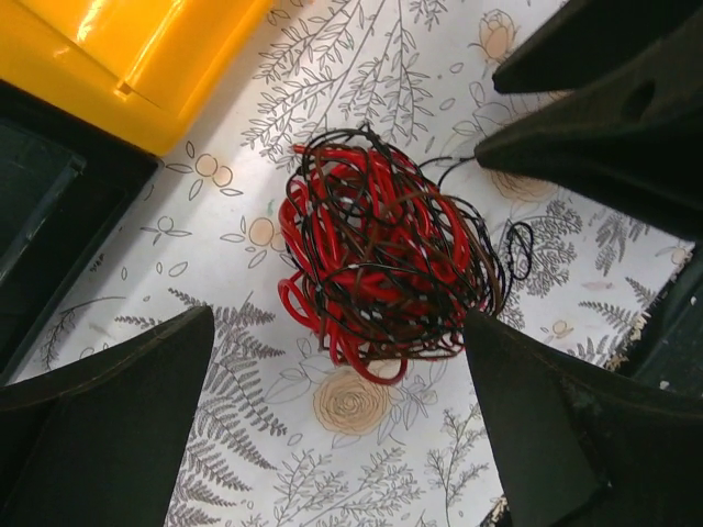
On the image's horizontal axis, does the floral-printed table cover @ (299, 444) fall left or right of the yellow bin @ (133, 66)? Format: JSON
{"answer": "right"}
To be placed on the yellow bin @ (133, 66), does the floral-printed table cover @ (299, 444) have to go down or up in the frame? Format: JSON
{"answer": "up"}
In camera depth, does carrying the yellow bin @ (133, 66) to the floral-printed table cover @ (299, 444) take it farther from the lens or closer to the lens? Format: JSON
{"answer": "farther"}
